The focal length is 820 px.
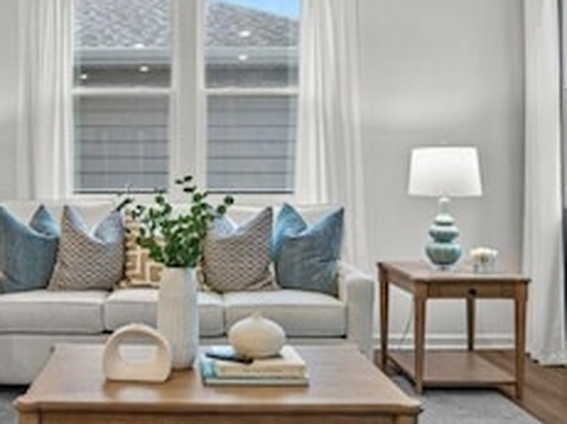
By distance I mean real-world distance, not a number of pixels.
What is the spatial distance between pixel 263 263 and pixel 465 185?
3.82 ft

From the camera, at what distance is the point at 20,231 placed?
404 centimetres

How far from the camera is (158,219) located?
2728mm

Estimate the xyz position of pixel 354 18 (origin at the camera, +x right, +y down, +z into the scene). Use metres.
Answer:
(0.42, -1.18, 5.02)

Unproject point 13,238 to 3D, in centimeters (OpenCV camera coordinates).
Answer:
(-138, 14, 403)

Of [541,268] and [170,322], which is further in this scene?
[541,268]

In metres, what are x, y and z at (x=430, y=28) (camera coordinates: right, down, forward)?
(0.89, -1.15, 5.19)

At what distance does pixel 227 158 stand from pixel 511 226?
180 cm

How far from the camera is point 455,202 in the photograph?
5.26 m

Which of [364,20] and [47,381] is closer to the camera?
[47,381]

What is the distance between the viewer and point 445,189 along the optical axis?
448cm

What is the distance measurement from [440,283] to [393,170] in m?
1.23

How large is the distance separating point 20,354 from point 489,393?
7.49ft

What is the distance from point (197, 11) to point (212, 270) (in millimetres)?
1768

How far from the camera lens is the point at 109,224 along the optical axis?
4236 mm

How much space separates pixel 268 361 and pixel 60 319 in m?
1.59

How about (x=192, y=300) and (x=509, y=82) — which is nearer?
(x=192, y=300)

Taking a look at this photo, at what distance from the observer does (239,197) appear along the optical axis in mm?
5010

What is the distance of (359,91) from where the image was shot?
5.10 m

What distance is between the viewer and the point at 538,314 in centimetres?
499

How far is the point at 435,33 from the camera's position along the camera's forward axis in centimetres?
520
